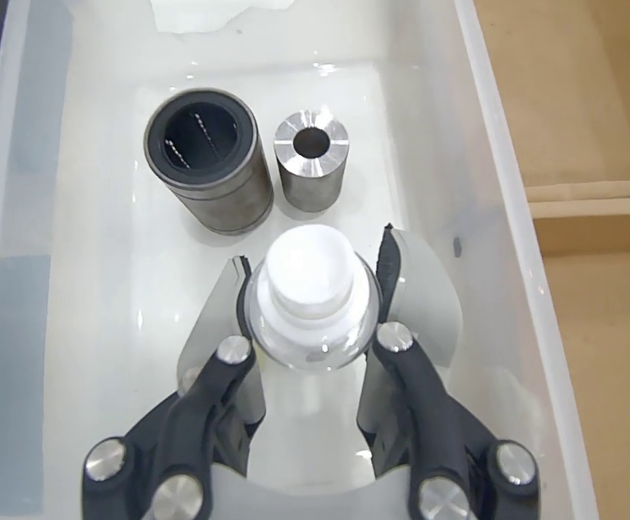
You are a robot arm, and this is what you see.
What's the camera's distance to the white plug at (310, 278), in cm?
8.7 cm
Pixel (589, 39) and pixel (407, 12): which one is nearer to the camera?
Pixel (407, 12)
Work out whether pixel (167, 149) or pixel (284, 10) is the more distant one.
Pixel (284, 10)
